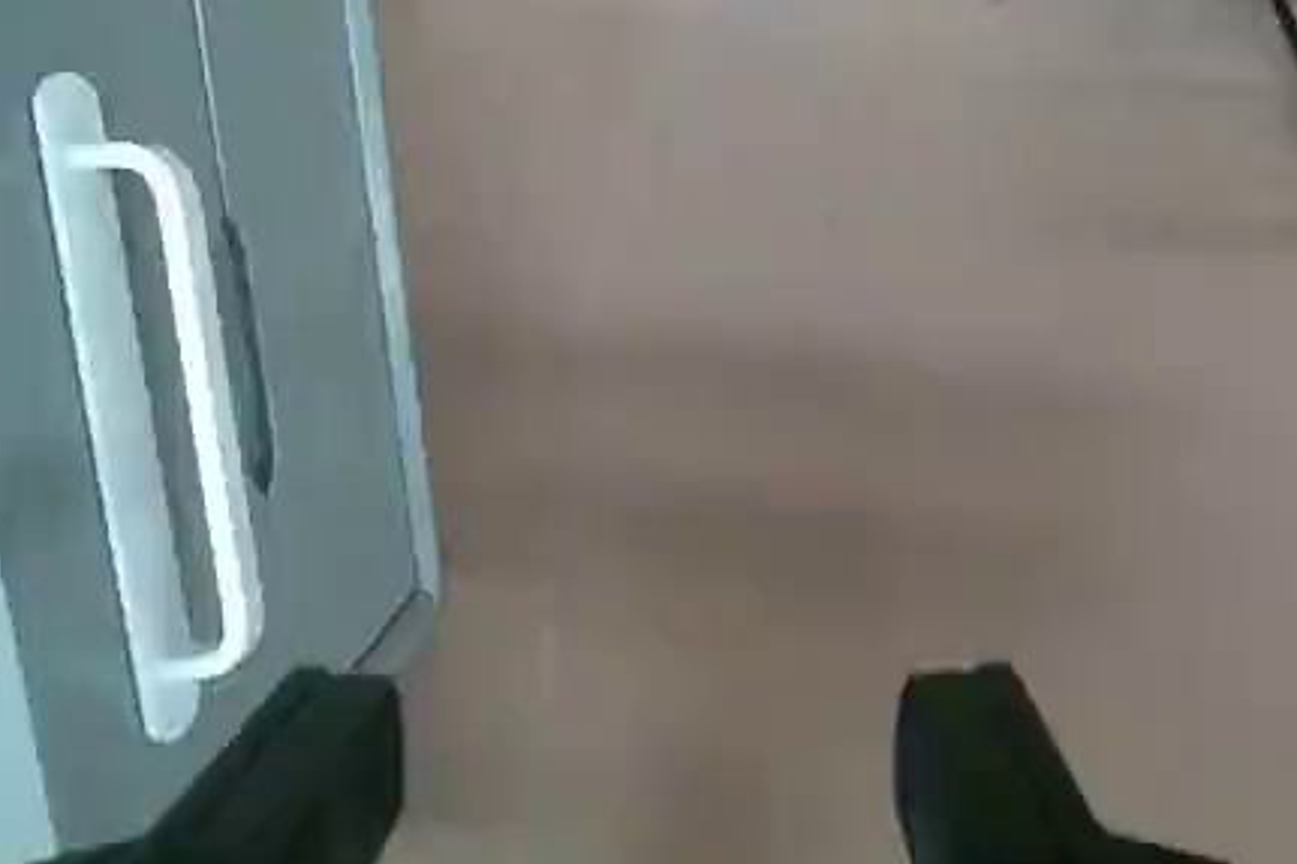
What is the real-world size of the handle at pixel (x=76, y=149) at its longest in centimeters?
=> 16.6
How far does the camera sit from the handle at pixel (x=76, y=149) in centimeters?
=> 33.0
